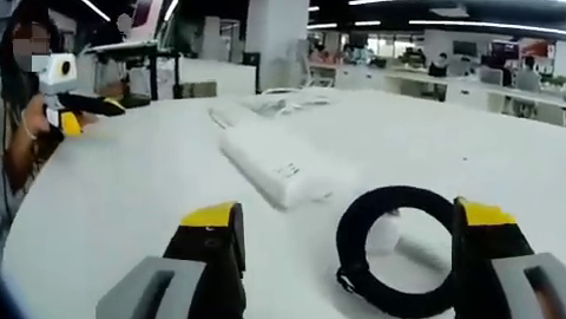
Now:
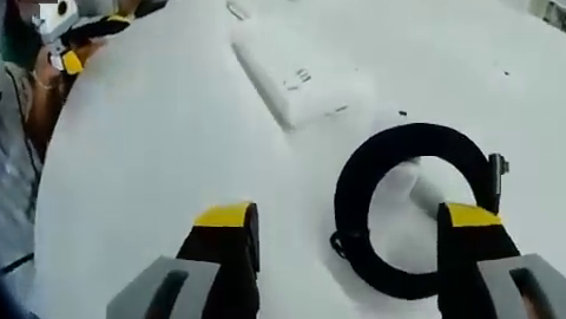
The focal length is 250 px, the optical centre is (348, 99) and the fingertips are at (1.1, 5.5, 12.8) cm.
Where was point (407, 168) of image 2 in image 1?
[392, 221]
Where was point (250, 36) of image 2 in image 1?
[239, 139]
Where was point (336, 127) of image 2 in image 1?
[325, 208]
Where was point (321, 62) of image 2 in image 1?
[307, 157]
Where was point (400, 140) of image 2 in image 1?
[387, 195]
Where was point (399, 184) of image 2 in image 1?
[386, 236]
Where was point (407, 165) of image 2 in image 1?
[392, 219]
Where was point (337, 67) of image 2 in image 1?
[321, 161]
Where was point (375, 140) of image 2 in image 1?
[366, 196]
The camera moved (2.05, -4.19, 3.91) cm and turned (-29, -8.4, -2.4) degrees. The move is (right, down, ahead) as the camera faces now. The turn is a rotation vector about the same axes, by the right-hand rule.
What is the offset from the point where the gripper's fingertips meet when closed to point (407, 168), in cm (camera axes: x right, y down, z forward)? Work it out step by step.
Same point in image 1: (392, 221)
Lens distortion: too large to triangulate
Depth ≈ 13.6 cm
Right of the camera ≈ 3.4 cm
Down from the camera ≈ 3.9 cm
Offset = (right, down, depth) - fingertips = (3.4, 3.9, 13.6) - (1.1, 5.5, 12.8) = (2.3, -1.6, 0.8) cm
If I closed now, would that point be between the fingertips? maybe
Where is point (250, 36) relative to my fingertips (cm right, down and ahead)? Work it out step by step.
Same point in image 1: (239, 139)
Lens distortion: too large to triangulate
Depth ≈ 29.4 cm
Right of the camera ≈ -12.4 cm
Down from the camera ≈ -8.1 cm
Offset = (right, down, depth) - fingertips = (-12.4, -8.1, 29.4) - (1.1, 5.5, 12.8) = (-13.5, -13.6, 16.6) cm
If I closed now, would that point be between the fingertips? no
